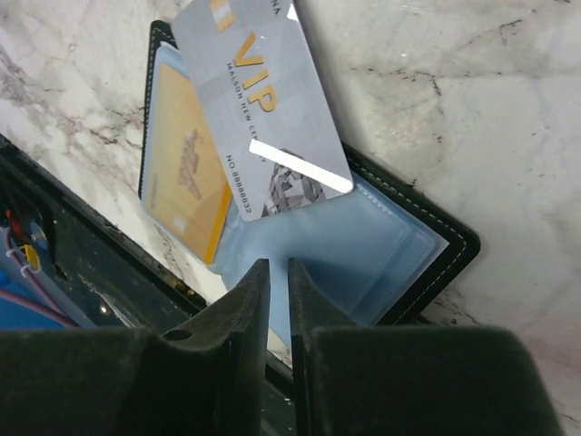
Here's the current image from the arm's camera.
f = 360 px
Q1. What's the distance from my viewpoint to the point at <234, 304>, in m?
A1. 0.093 metres.

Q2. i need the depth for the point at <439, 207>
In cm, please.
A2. 11.5 centimetres.

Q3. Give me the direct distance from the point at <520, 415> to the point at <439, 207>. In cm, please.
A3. 9.4 centimetres.

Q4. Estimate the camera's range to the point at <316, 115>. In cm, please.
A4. 12.1 centimetres.

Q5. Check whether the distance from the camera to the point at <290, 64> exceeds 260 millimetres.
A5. Nope.

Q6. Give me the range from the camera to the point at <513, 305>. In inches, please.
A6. 4.5 inches.

